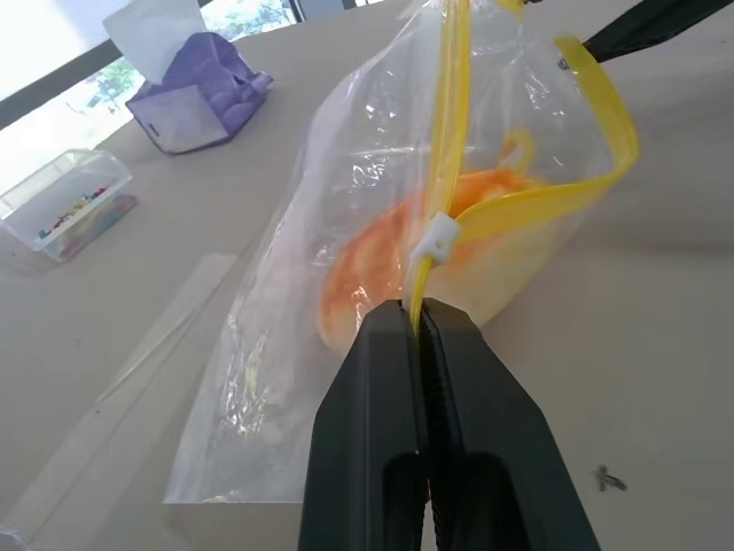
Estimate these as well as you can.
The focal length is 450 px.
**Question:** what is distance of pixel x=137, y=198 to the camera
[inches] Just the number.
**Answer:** 16.3

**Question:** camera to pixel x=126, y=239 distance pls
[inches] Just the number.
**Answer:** 14.3

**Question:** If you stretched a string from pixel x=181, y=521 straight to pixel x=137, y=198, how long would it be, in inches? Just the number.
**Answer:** 13.0

